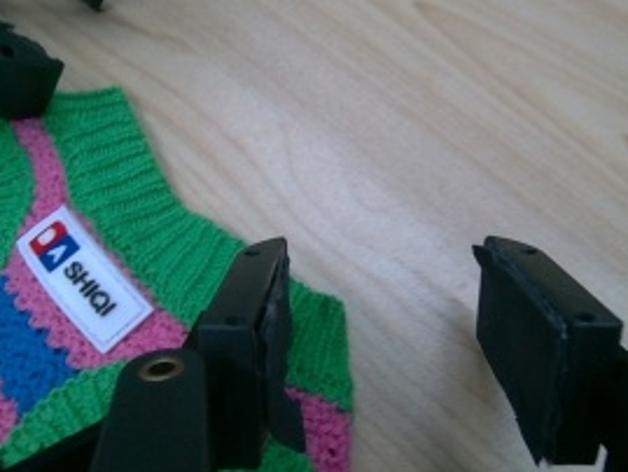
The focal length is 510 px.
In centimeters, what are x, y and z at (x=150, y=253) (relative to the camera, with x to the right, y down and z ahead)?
(-3.9, 0.4, 12.3)

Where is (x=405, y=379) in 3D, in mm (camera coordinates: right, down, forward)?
(20, 32, 111)

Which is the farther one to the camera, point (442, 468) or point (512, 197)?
point (512, 197)

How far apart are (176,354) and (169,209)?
70 mm

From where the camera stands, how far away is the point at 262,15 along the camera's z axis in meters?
0.166

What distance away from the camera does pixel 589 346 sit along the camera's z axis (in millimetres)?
63

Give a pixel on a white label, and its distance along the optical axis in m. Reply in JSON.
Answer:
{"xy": [87, 279], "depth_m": 0.119}

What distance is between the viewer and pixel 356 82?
5.91 inches

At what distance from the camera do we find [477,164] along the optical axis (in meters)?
0.134

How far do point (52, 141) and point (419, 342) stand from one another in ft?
0.364

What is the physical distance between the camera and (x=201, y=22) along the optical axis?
167mm

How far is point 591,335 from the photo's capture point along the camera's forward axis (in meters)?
0.063

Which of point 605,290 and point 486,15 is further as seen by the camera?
point 486,15

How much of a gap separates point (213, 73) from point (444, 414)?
0.116m

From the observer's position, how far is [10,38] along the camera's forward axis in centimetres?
12.7

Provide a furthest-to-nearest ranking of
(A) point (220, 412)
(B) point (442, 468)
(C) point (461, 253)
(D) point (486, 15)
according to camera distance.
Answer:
(D) point (486, 15)
(C) point (461, 253)
(B) point (442, 468)
(A) point (220, 412)

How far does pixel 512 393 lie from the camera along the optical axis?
0.261 feet

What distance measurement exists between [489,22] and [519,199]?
64 millimetres
